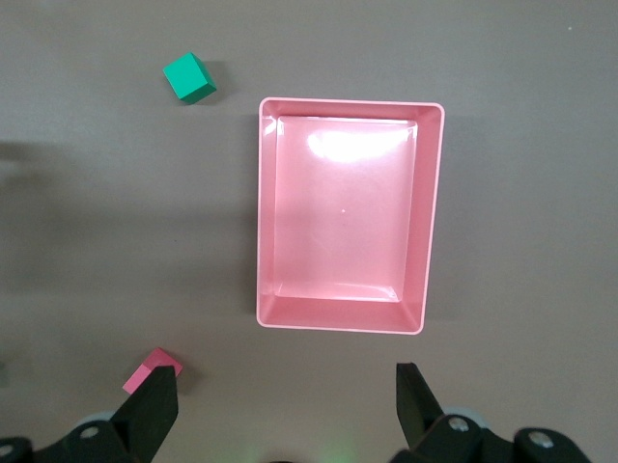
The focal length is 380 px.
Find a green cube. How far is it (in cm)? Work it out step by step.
Location: (188, 78)
Opposite edges: (172, 89), (206, 69)
Size in pixels = sqrt((206 - 172)^2 + (89 - 69)^2) = 39 px
Physical size: about 5.7 cm
Distance = focal length * physical size / size in pixels = 380 * 5.7 / 39 = 55.5 cm
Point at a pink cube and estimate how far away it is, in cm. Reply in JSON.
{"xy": [159, 358], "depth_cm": 65.3}
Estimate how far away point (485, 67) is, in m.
0.55
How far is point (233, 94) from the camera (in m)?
0.58
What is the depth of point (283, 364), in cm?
66.4
